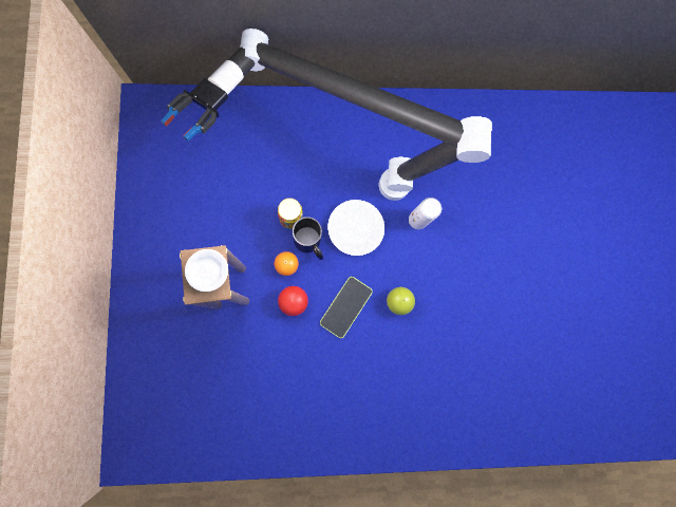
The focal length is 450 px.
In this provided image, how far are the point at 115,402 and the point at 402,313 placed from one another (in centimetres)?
73.2

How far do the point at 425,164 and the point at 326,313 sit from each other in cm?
44.1

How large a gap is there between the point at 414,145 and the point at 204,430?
0.92m

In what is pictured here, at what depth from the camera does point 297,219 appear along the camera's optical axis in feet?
3.63

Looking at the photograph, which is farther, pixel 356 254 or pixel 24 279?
pixel 356 254

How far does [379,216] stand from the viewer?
119.1 cm

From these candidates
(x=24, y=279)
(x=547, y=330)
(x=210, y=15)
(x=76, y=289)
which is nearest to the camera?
(x=24, y=279)

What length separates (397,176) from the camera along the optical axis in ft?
3.62

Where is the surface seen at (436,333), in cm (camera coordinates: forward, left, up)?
(117.3, -25.7, -20.7)

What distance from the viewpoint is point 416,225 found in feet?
3.85

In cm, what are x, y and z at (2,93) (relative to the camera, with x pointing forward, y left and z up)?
(200.2, 148.7, 70.9)

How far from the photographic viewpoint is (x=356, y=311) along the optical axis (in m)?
1.16

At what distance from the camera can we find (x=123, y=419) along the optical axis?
3.570 feet

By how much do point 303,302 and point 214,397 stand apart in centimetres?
32.1

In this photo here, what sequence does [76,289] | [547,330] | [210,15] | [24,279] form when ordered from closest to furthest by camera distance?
[24,279] < [76,289] < [210,15] < [547,330]

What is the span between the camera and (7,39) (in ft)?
6.70

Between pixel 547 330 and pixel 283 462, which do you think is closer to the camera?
pixel 283 462

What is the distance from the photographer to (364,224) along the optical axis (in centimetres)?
120.0

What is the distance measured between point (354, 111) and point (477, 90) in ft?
1.19

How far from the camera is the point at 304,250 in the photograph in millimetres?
1152

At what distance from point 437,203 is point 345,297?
12.98 inches

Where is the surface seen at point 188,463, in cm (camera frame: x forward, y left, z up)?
(108.4, 35.9, -50.3)

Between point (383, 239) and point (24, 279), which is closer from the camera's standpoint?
point (24, 279)
